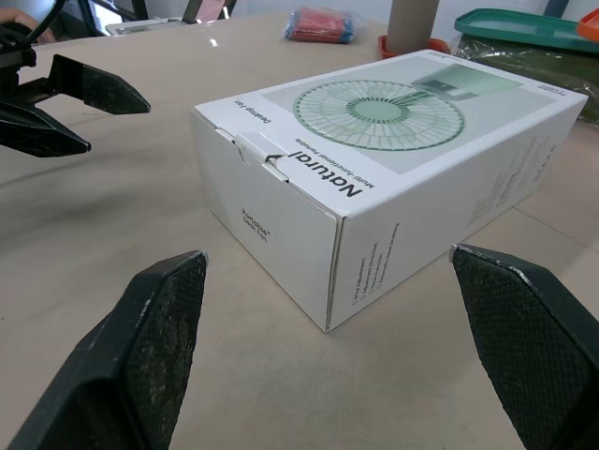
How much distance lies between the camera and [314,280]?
0.632 ft

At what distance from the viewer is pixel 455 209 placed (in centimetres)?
22.6

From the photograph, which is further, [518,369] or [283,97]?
[283,97]

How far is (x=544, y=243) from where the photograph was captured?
269 mm

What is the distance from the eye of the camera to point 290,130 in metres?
0.219

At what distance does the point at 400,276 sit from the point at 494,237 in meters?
0.096

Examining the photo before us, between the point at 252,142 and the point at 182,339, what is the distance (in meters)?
0.142

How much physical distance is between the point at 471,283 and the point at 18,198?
13.35 inches

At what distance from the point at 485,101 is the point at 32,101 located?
31.4 centimetres

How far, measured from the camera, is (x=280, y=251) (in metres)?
0.214

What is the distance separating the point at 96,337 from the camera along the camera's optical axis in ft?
0.197

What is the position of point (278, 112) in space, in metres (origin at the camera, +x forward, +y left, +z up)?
(0.237, 0.015, 0.074)

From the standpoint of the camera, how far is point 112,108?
26.5 centimetres

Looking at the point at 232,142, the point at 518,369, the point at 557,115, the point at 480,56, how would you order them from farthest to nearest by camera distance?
the point at 480,56 → the point at 557,115 → the point at 232,142 → the point at 518,369

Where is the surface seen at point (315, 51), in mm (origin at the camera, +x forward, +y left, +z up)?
(606, -24, 292)

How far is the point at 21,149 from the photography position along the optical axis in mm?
248

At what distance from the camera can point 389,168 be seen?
18.8 cm

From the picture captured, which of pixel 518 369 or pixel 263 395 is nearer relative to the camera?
pixel 518 369

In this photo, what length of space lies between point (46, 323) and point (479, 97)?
315 millimetres

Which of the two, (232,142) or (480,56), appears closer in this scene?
(232,142)

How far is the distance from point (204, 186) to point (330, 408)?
0.176 metres

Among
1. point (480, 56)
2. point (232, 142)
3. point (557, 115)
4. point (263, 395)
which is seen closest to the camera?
point (263, 395)

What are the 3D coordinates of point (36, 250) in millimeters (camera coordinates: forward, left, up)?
(252, 183, -16)
